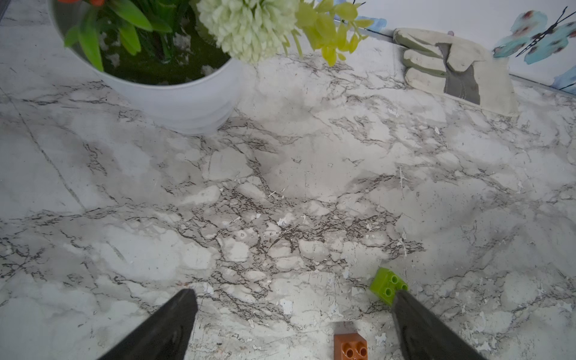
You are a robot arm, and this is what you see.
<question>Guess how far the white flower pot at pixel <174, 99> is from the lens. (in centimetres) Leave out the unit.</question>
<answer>14.7</answer>
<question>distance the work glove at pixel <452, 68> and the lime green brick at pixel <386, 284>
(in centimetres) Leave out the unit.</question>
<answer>36.5</answer>
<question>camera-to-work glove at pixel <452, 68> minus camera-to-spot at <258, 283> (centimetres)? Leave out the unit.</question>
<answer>12.6</answer>
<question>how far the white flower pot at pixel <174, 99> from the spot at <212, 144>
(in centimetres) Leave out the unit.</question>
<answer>10.4</answer>
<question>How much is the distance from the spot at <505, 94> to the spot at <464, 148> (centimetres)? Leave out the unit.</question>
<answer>15.3</answer>
